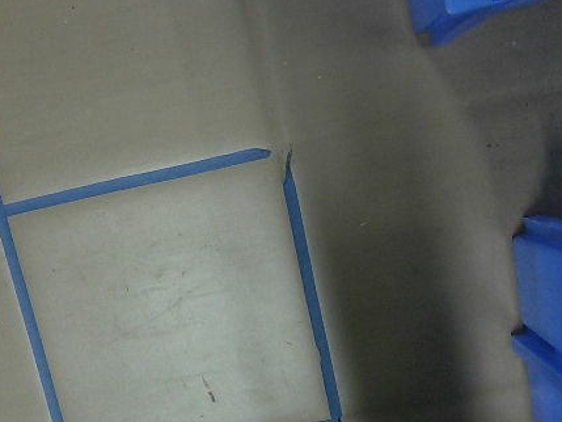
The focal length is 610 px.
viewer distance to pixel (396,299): 50 centimetres
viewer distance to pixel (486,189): 49 centimetres
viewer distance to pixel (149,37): 48 centimetres
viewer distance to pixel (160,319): 50 centimetres
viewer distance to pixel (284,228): 49 centimetres
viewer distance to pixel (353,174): 49 centimetres
